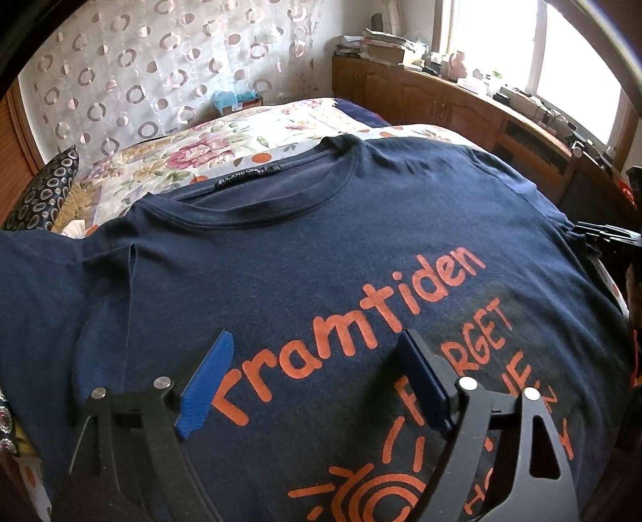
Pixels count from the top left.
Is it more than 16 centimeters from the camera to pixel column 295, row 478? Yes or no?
No

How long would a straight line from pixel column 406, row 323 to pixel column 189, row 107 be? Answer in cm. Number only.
193.1

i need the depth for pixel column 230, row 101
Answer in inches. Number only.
52.4

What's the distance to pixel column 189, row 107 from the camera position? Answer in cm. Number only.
131.8

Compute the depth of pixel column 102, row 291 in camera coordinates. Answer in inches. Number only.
4.9

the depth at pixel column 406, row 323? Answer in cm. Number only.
12.2

